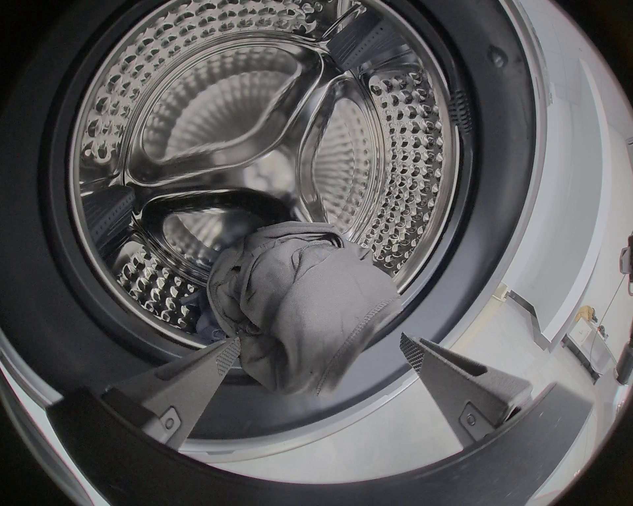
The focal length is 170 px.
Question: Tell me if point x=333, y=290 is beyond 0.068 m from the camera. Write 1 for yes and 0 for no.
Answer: 1

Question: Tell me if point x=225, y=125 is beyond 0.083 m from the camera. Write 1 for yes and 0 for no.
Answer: 1

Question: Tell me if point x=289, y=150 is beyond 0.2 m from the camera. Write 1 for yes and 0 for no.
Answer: 1

